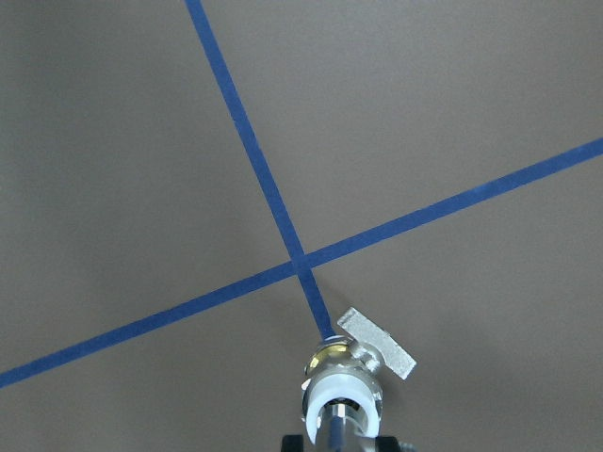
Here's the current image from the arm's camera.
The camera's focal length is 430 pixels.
### Tell me the distance between the camera and pixel (72, 435).
[1] 102.9 cm [2] 31.2 cm [3] 56.7 cm
2

### Is pixel (167, 406) nearer than 20 cm to the camera or not?
[1] Yes [2] No
2

### Is pixel (491, 163) at less than 50 cm from the camera?
[1] Yes [2] No
1

### In this picture, how far from the camera is pixel (559, 326)?
[1] 14.1 cm [2] 28.0 cm [3] 111.1 cm [4] 55.8 cm
2

### How far off is pixel (45, 82) from pixel (597, 81)?
[1] 65.6 cm [2] 37.3 cm
2

### From the camera, how far is pixel (45, 82)?
[1] 31.0 cm [2] 64.8 cm [3] 14.8 cm
1

### How far into the scene is pixel (597, 81), counting from the camera?
[1] 41.6 cm [2] 18.2 cm [3] 27.6 cm [4] 12.1 cm
3

### What's the straight distance from pixel (559, 326) over to pixel (72, 435)?
[1] 34.4 cm [2] 61.2 cm
1

